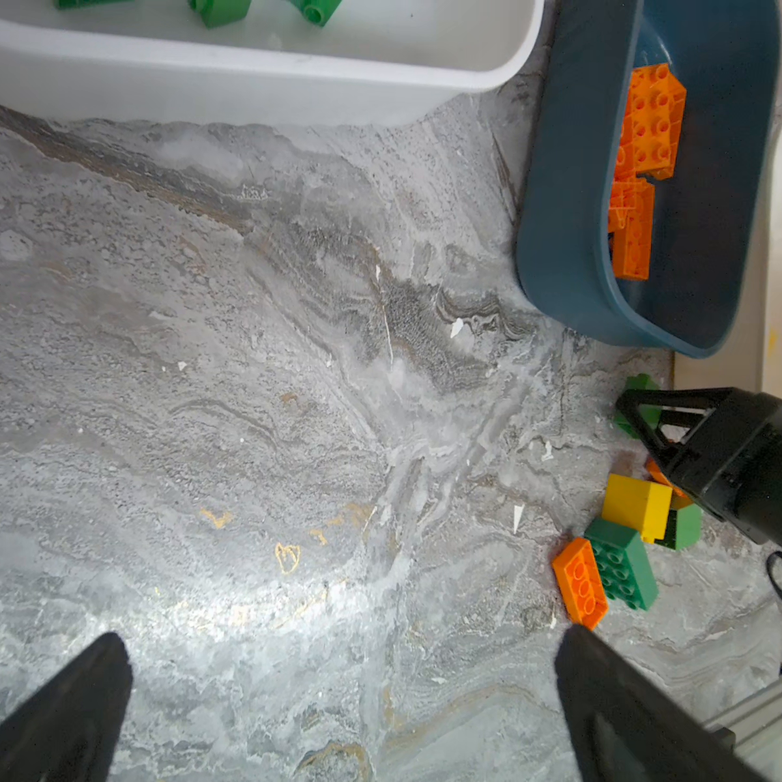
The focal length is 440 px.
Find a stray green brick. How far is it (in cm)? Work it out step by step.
Pixel: (621, 558)
Edges: (607, 521), (640, 609)
Apparent span = sqrt((640 - 607)**2 + (609 - 521)**2) = 94 px
Actual span ~ 6.8 cm
Distance from the camera = focal length * actual span / apparent span = 440 * 6.8 / 94 = 31.8 cm
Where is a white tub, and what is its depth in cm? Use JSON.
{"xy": [121, 60], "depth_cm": 11.7}
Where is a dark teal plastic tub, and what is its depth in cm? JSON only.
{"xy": [716, 39], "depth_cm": 31.7}
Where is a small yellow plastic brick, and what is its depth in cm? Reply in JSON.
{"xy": [638, 500], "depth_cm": 32.9}
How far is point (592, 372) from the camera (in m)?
0.332
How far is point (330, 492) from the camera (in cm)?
23.1
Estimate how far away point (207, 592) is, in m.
0.204
